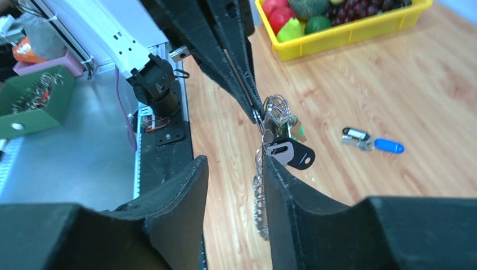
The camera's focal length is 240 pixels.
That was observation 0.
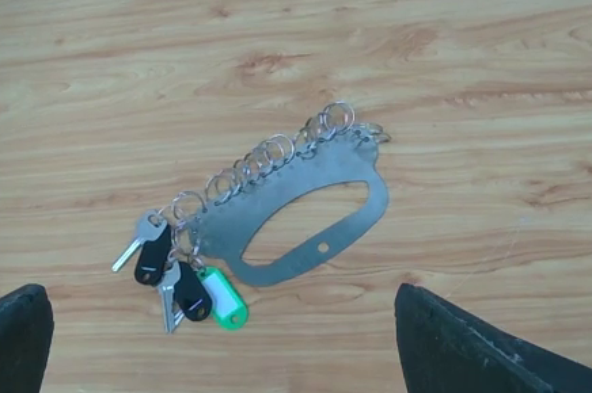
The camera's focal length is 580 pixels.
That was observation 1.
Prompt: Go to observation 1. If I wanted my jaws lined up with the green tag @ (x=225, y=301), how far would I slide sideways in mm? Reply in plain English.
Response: Around 7mm right.

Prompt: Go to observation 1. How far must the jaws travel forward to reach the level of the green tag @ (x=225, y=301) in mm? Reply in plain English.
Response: The green tag @ (x=225, y=301): 133mm.

